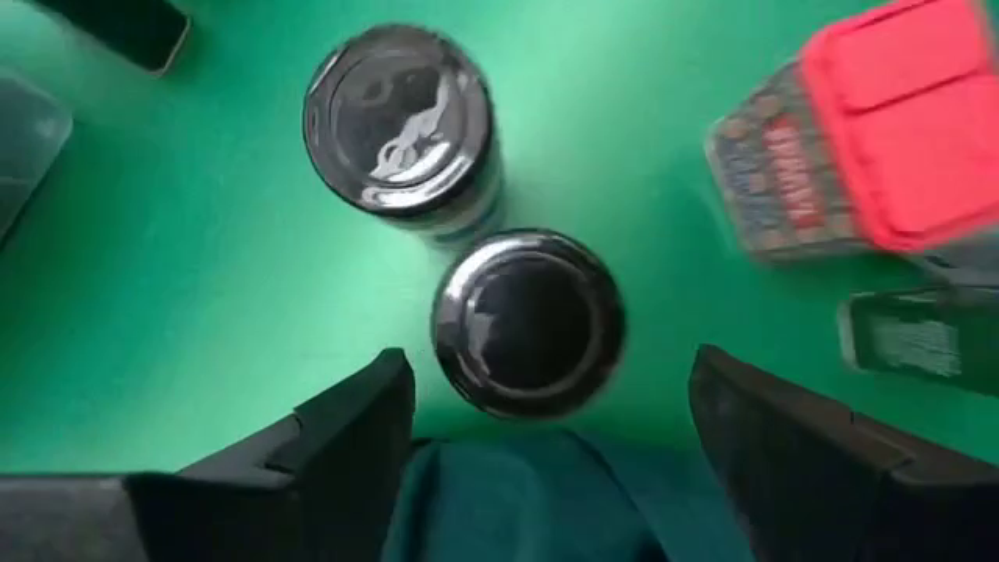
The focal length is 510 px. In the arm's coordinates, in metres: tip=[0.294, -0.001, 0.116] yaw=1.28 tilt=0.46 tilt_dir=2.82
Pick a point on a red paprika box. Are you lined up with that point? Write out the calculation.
Red paprika box: pixel (854, 149)
Going straight down, the gripper lands at: (550, 373)
Gap right in the picture: about 0.084 m
Gap up in the picture: about 0.057 m
Picture right, in the arm's axes = (cos(yaw), sin(yaw)) = (cos(1.28), sin(1.28)) = (0.287, 0.958)
Picture up, in the arm's axes = (-sin(yaw), cos(yaw)) = (-0.958, 0.287)
Move = gap right * picture right + gap up * picture up = 0.084 * (0.287, 0.958) + 0.057 * (-0.958, 0.287) = (-0.030, 0.097) m
Target = tip + move = (0.294, -0.001) + (-0.030, 0.097) = (0.264, 0.096) m
Length of the move = sqrt((-0.030)^2 + 0.097^2) = 0.102 m
Lined up (within 0.02 m)? 0.102 >= 0.02, so no
